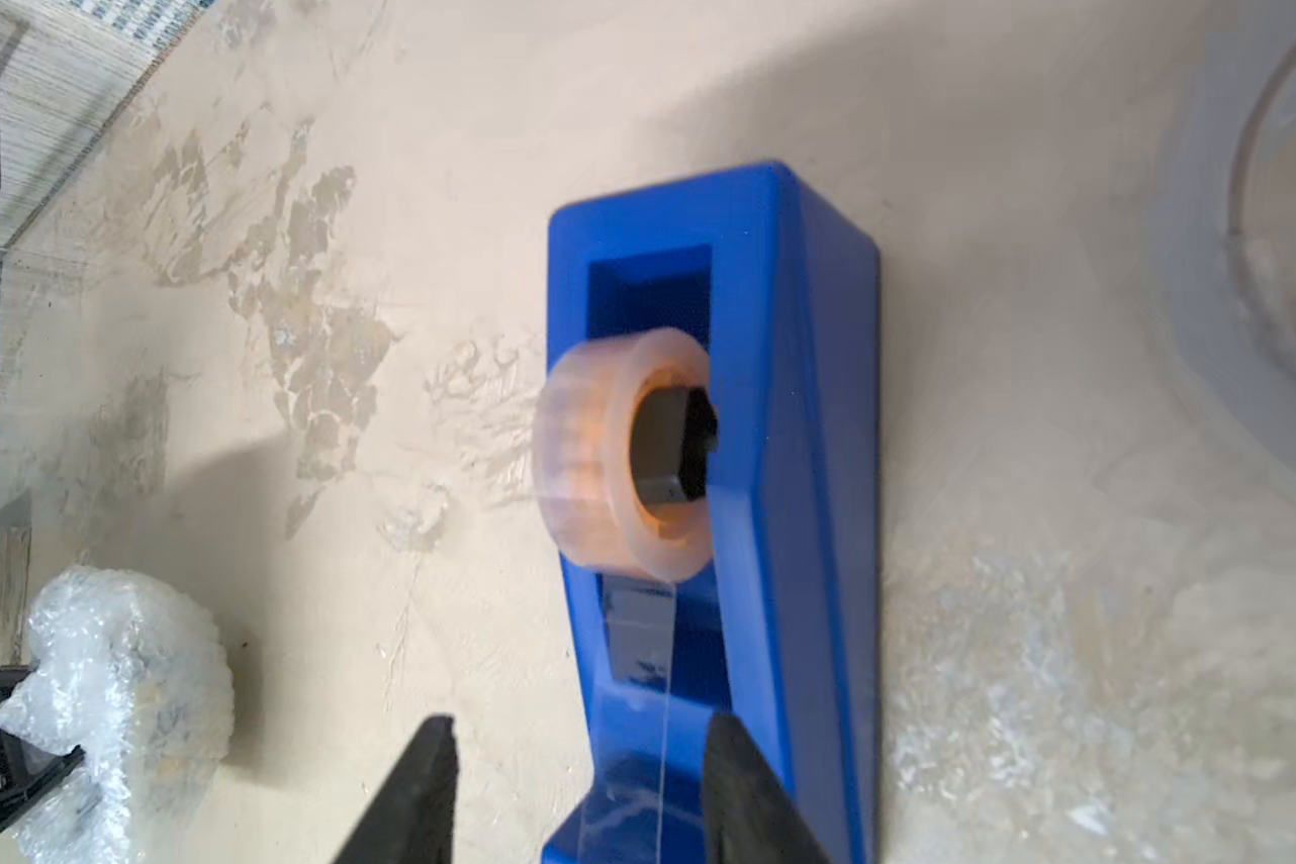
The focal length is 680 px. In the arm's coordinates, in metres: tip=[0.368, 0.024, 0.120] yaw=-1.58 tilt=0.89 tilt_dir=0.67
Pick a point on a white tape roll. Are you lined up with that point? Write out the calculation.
White tape roll: pixel (1189, 246)
Spot straight below the gripper: (736, 693)
Gap right in the picture ≈ 0.079 m
Gap up in the picture ≈ 0.085 m
Picture right, in the arm's axes = (cos(yaw), sin(yaw)) = (cos(-1.58), sin(-1.58)) = (-0.009, -1.000)
Picture up, in the arm's axes = (-sin(yaw), cos(yaw)) = (1.000, -0.009)
Move = gap right × picture right + gap up × picture up = 0.079 × (-0.009, -1.000) + 0.085 × (1.000, -0.009) = (0.084, -0.080) m
New position = tip + move = (0.368, 0.024) + (0.084, -0.080) = (0.452, -0.056) m
Length of the move = √(0.084² + (-0.080)²) = 0.116 m
Lined up (within 0.02 m)? 0.116 ≥ 0.02, so no
